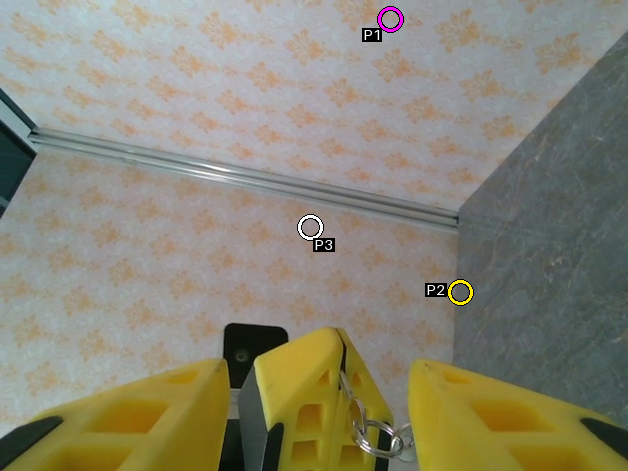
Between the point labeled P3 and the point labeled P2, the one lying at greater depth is the point labeled P3.
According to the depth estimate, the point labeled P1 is 46.3 centimetres from the camera.
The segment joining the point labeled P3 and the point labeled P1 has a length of 45.6 centimetres.
